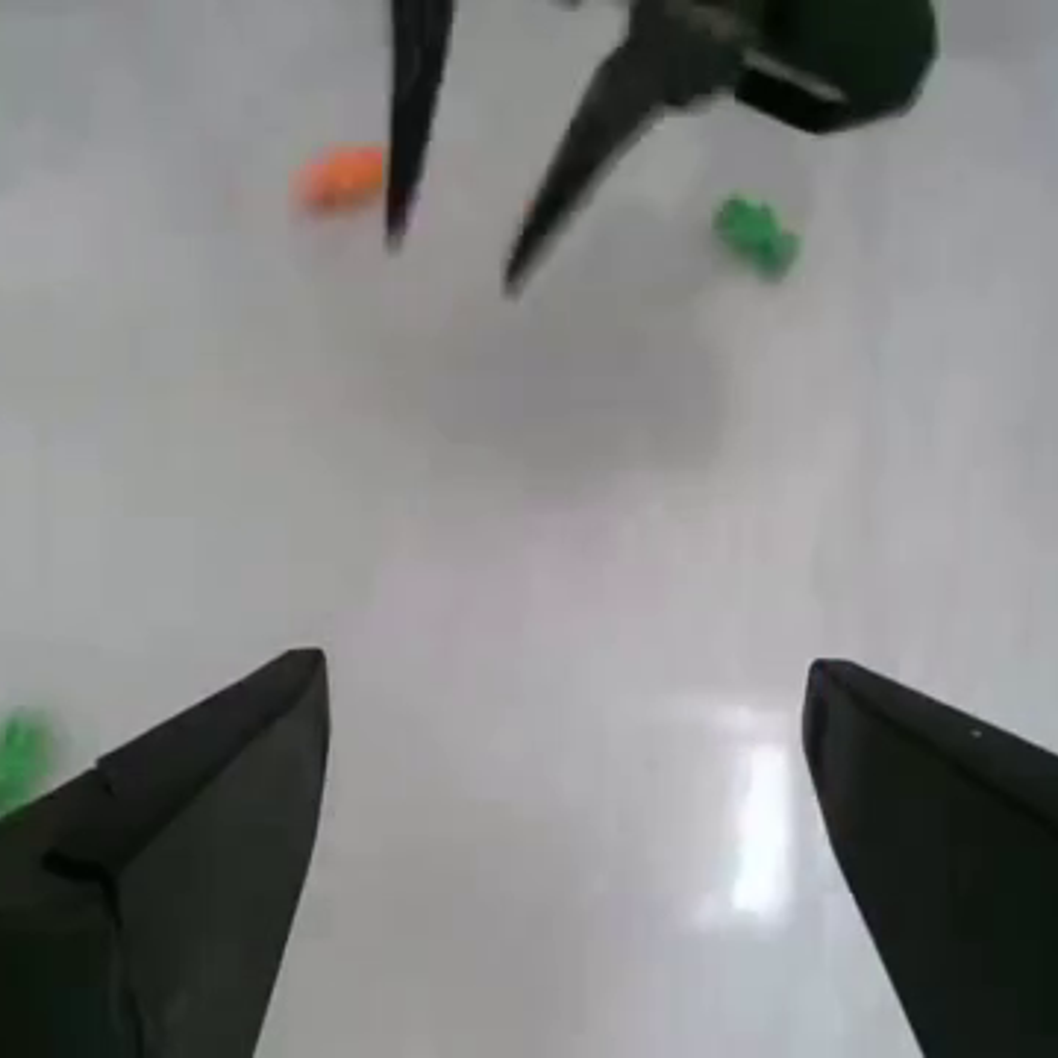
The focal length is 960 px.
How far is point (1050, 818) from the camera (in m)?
0.07
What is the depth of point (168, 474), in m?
0.34
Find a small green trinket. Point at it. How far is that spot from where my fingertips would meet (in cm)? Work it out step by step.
Where the fingertips would meet: pixel (571, 696), depth ≈ 10.9 cm
Small green trinket: pixel (747, 224), depth ≈ 34.7 cm
Ahead = object depth - fingertip depth = 34.7 - 10.9 = 23.8 cm
Right of the fingertips ≈ 8.7 cm
Down from the fingertips ≈ -13.0 cm
Straight-line distance = √(ahead² + right² + down²) = √(23.8² + 8.7² + (-13.0)²) = 28.5 cm
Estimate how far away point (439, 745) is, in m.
0.31
